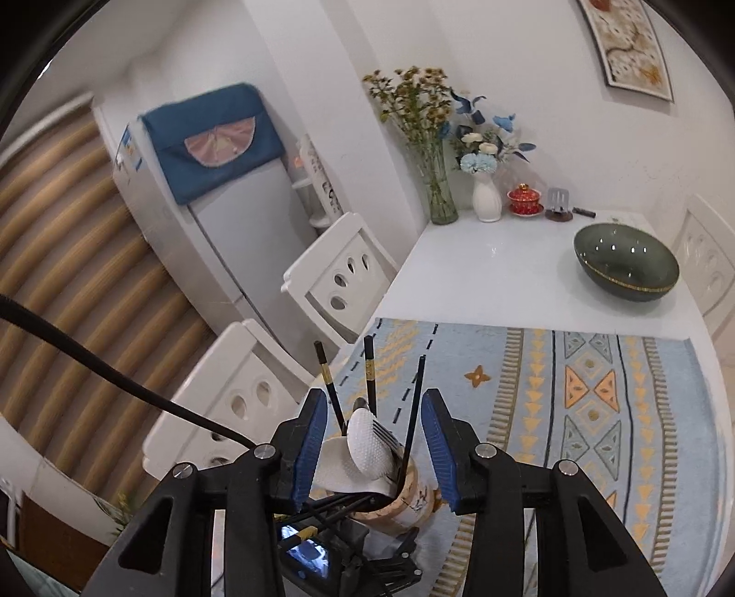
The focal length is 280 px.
The white spoon at (x=367, y=441) lies at roughly 223 millimetres from the camera.
The mat at (x=597, y=391) lies at roughly 320 millimetres from the camera.
The red lidded cup at (x=524, y=202) lies at roughly 710 millimetres from the camera.
The holder at (x=413, y=495) lies at roughly 233 millimetres from the camera.
The fridge at (x=220, y=220) lies at roughly 870 millimetres from the camera.
Pixel (x=165, y=344) lies at roughly 1235 millimetres from the camera.
From pixel (x=165, y=344) to the fridge at (x=220, y=220) it is 824 millimetres.
